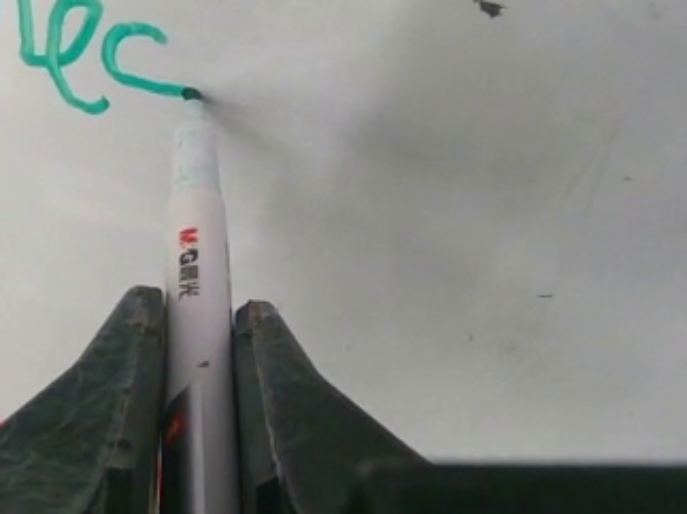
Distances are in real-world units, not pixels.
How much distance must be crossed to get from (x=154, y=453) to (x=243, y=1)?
87 millimetres

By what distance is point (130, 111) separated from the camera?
19.0cm

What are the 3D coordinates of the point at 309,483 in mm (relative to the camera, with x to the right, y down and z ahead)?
(-3, 18, 76)

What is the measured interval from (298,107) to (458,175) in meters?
0.03

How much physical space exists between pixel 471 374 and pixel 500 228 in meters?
0.05

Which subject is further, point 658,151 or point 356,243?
point 356,243

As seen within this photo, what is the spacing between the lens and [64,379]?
10.3 cm

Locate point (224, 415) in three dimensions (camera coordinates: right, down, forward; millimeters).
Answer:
(-15, 19, 112)

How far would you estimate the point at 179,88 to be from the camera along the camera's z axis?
0.18 meters

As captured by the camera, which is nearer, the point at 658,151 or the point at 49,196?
the point at 658,151

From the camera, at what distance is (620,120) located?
0.15 meters

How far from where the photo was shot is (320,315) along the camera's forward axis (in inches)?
8.78

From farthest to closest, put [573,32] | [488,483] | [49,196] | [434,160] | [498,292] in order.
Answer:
[49,196] → [498,292] → [434,160] → [573,32] → [488,483]

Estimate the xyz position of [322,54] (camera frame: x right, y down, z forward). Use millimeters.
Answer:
(-4, -36, 163)

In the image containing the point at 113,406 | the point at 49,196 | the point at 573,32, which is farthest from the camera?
the point at 49,196

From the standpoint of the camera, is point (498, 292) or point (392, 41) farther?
point (498, 292)

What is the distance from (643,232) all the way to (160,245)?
0.11 m

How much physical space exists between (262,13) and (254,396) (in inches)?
3.28

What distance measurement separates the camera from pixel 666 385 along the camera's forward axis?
0.20 meters

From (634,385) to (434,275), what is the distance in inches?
1.90

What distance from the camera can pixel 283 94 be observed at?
0.17 meters

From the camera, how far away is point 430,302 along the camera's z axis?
207mm

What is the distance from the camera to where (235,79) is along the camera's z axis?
0.17 m
